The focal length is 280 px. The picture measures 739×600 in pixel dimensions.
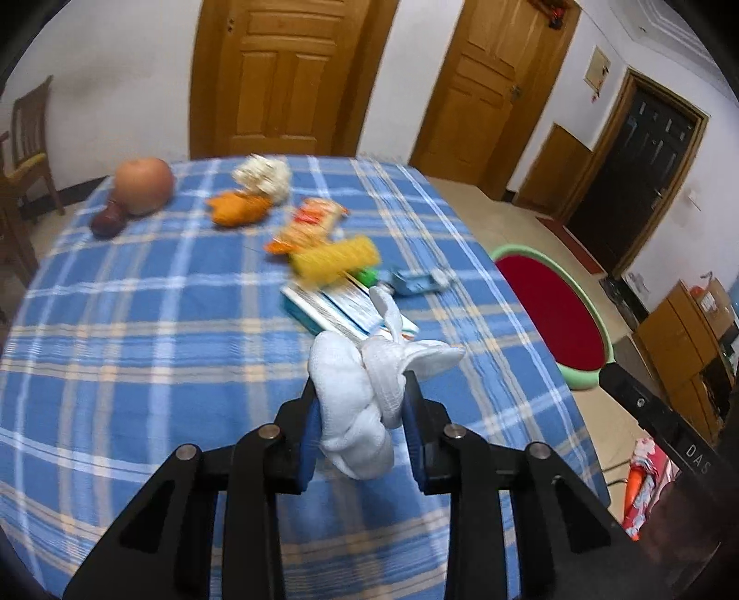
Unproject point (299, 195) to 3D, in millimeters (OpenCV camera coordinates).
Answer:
(-80, -132, 315)

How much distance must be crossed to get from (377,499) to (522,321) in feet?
0.721

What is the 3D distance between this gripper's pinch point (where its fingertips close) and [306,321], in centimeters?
7.8

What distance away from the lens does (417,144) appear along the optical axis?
1564mm

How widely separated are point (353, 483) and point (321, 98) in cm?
182.2

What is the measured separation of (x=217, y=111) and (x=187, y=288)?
1681 millimetres

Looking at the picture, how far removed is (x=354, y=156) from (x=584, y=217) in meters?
2.361

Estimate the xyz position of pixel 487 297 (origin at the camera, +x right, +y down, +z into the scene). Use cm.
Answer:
(12.3, -0.8, 26.9)

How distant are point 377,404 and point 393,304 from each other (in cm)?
4.9

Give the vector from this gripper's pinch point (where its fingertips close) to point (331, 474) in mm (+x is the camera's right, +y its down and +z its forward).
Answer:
(-19, 58, 5)

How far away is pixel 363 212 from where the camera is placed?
0.318 metres

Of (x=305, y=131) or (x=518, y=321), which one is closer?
(x=518, y=321)

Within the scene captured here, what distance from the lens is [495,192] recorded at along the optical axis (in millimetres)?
2064

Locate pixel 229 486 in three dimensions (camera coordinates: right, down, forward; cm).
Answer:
(-3.2, 4.3, 5.1)

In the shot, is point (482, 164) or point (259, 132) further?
point (482, 164)

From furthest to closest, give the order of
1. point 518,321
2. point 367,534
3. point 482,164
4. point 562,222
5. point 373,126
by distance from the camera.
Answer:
point 562,222, point 482,164, point 373,126, point 518,321, point 367,534

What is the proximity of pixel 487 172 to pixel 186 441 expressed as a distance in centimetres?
256.0

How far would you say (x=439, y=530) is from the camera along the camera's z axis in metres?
0.124

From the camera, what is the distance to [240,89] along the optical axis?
3.783 ft

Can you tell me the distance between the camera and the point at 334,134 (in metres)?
1.566

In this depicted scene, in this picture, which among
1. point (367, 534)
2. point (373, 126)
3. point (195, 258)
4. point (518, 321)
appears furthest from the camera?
point (373, 126)

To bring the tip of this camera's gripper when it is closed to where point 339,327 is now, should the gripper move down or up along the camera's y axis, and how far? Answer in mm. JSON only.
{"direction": "up", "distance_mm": 21}

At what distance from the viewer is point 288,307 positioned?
198 millimetres

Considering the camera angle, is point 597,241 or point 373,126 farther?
point 597,241

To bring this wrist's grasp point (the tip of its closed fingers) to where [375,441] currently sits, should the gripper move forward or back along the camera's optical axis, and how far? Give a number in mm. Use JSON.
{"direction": "back", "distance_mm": 31}

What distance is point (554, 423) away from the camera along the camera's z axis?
0.615ft

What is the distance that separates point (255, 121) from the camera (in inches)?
53.01
